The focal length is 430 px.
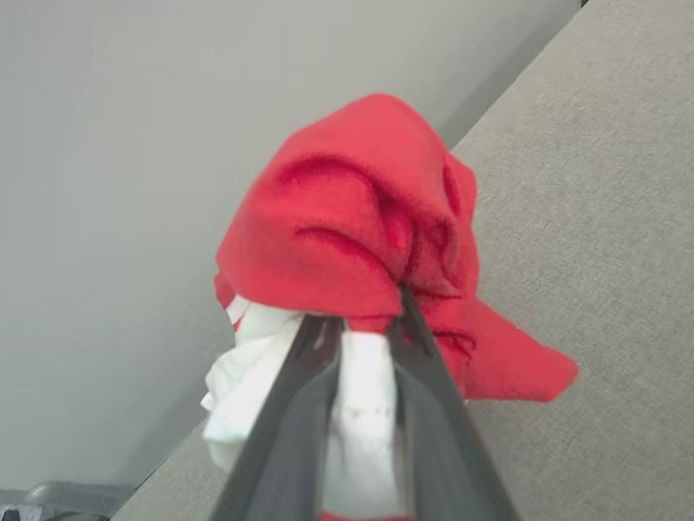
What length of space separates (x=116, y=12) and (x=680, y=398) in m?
0.470

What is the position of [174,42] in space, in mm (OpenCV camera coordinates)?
(-149, -189, 368)

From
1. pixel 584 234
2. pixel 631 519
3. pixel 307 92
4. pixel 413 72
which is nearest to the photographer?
pixel 631 519

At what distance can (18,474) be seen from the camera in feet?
1.735

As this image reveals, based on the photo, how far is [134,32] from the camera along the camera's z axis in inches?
13.56

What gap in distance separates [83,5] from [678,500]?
0.500 m

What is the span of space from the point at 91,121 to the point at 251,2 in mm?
178

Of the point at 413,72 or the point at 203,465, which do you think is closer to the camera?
the point at 203,465

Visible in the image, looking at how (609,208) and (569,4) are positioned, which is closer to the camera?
(609,208)

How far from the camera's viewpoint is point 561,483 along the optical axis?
239mm

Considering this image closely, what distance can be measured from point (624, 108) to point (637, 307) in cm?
18.6

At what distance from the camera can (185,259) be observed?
0.501 metres

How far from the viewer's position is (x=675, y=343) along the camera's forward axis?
0.252m

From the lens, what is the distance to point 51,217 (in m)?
0.384

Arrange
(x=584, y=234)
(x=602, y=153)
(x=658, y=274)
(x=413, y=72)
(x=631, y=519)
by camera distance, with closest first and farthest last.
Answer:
(x=631, y=519)
(x=658, y=274)
(x=584, y=234)
(x=602, y=153)
(x=413, y=72)

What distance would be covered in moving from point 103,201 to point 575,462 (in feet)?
1.430

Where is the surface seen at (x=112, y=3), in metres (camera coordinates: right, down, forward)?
(-0.182, -0.199, 0.325)

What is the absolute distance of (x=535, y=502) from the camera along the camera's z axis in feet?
0.784

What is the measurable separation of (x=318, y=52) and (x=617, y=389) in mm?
414

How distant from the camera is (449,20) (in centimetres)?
55.0

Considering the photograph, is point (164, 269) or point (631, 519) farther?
point (164, 269)

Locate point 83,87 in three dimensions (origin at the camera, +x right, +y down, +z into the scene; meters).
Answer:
(-0.215, -0.141, 0.344)

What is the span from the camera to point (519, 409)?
0.266 m
